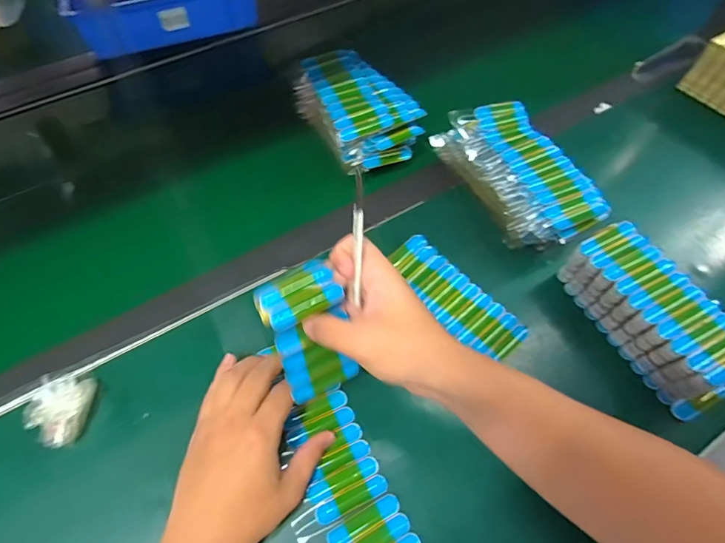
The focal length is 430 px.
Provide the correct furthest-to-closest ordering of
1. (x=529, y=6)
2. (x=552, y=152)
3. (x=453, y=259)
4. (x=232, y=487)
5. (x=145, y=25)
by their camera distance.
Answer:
(x=529, y=6), (x=145, y=25), (x=453, y=259), (x=552, y=152), (x=232, y=487)

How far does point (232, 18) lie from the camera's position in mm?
660

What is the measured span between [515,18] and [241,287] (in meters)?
1.432

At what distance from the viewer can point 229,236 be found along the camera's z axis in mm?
807

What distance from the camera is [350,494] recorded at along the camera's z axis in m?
0.351

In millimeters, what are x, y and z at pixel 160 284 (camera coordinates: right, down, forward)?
(-366, 24, 738)

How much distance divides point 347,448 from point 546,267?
11.61 inches

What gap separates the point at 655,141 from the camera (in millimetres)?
634

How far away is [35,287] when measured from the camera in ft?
1.957

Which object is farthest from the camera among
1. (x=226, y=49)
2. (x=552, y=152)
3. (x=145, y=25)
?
(x=226, y=49)

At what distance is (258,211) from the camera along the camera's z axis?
2.694ft

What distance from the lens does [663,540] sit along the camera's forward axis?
296 millimetres

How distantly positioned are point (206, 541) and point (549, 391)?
253 mm

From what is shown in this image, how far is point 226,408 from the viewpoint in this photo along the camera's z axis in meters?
0.324

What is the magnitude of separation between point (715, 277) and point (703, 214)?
0.315ft

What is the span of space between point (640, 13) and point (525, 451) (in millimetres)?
1210

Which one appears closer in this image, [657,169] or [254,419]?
[254,419]

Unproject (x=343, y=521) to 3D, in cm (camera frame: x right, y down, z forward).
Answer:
(-1.7, 20.0, 34.1)

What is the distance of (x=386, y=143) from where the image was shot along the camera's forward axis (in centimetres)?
49.9

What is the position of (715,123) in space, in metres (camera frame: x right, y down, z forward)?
(0.495, -0.210, 0.658)

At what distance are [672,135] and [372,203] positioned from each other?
1.420 ft

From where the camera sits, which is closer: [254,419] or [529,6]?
[254,419]

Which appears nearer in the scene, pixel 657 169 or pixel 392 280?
pixel 392 280
